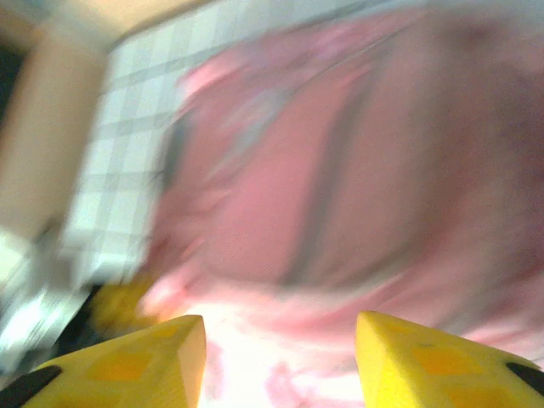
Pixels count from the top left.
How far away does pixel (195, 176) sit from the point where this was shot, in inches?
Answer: 14.2 in.
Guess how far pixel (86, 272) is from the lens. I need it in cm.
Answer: The camera is 53.5 cm from pixel (86, 272).
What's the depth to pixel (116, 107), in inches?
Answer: Maybe 24.0 in.
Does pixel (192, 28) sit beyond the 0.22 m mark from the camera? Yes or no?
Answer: yes
